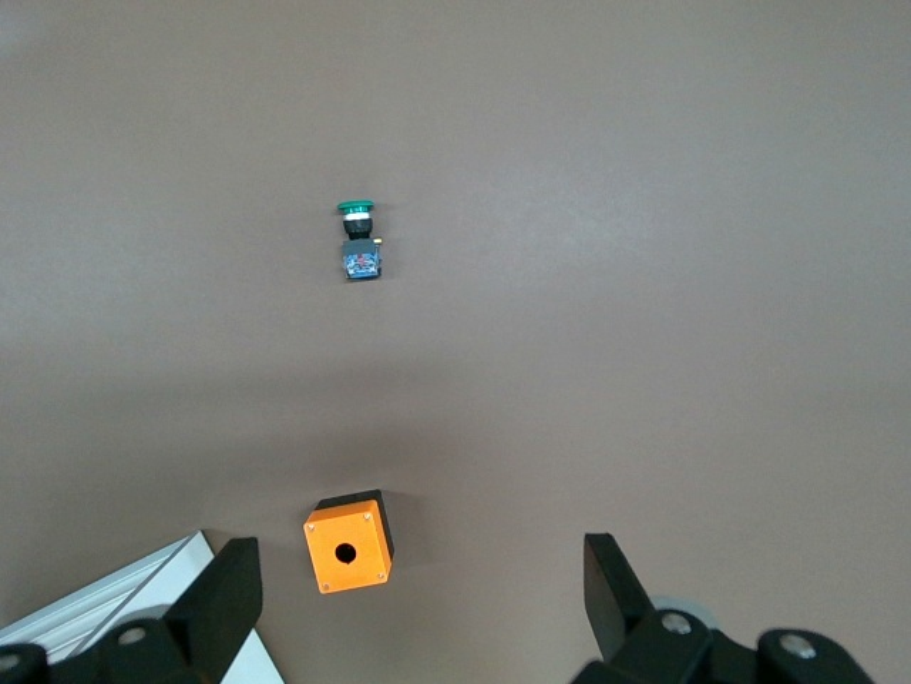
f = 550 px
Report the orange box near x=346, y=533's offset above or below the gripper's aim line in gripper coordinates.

177 mm down

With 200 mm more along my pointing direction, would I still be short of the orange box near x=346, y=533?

yep

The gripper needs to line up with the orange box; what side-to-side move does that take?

99 mm left

